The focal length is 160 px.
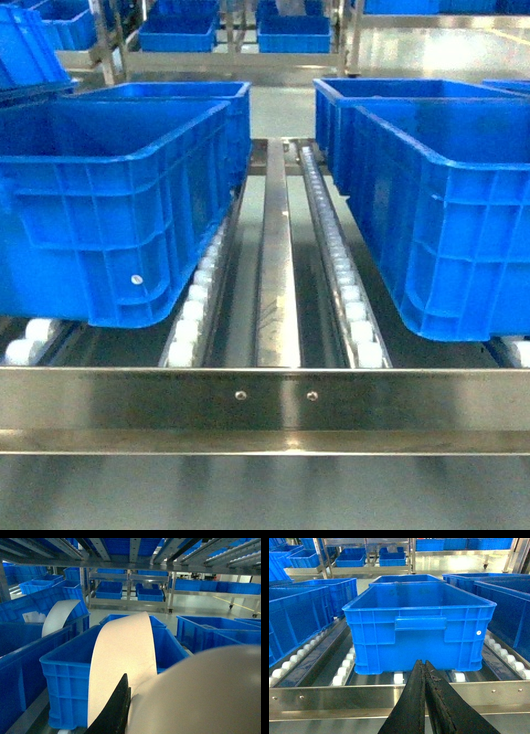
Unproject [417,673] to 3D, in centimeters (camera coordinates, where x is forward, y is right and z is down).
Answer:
(8.4, 0.8, 1.8)

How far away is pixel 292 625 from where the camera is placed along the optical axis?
20.23 inches

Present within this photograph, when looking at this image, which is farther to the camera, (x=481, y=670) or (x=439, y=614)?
(x=481, y=670)

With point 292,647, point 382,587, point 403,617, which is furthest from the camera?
point 382,587

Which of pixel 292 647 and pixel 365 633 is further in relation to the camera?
pixel 292 647

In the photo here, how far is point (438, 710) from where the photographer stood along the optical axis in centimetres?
6.8

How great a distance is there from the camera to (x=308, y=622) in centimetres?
59.5

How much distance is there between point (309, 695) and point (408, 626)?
0.25 metres

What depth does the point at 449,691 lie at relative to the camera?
0.237 ft

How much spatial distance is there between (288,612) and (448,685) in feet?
1.87

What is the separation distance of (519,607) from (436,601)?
0.35 metres

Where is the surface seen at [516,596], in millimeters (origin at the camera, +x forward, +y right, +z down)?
(466, 322, -121)

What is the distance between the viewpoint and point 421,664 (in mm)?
94

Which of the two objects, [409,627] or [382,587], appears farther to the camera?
[382,587]

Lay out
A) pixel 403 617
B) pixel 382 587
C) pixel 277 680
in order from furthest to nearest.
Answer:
pixel 382 587 → pixel 277 680 → pixel 403 617

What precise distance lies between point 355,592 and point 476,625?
887 millimetres

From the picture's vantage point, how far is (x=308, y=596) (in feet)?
1.92

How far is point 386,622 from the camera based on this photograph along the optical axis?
0.33m

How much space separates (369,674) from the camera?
390 mm

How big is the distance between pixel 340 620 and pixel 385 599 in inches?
9.44

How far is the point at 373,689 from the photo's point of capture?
0.34m

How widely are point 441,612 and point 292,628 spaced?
466 mm

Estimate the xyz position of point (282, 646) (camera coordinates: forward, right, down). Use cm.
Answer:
(47.9, -35.4, 2.3)
